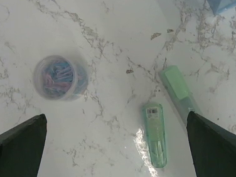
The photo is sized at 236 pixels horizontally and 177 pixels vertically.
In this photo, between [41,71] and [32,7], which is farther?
[32,7]

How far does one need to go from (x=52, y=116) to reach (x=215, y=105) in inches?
9.02

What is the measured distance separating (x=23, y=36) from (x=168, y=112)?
0.25 metres

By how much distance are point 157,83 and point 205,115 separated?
0.249ft

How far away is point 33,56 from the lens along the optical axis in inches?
14.88

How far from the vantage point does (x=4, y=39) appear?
39.0 cm

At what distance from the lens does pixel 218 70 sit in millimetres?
326

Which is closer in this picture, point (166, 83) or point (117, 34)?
point (166, 83)

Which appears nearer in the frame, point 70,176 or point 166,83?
point 166,83

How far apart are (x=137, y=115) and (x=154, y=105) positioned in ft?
0.10

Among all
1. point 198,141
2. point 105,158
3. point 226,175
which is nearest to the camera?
point 226,175

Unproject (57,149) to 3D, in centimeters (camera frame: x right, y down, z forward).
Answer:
(-8.9, 8.9, 36.0)

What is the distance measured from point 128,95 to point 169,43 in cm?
9.2

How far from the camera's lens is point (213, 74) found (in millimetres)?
327

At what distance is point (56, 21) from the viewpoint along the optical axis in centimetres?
37.5

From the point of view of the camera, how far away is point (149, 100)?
34.0cm

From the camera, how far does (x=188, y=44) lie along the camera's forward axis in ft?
1.10

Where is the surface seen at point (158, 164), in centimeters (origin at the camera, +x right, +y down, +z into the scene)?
(5.3, 10.0, 32.1)

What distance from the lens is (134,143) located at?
1.115 ft

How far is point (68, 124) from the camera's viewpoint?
1.180 feet

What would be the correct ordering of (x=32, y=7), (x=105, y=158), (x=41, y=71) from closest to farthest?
(x=41, y=71) < (x=105, y=158) < (x=32, y=7)

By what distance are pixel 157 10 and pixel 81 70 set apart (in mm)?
136

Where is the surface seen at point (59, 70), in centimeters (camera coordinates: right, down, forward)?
(-7.6, -2.3, 32.1)
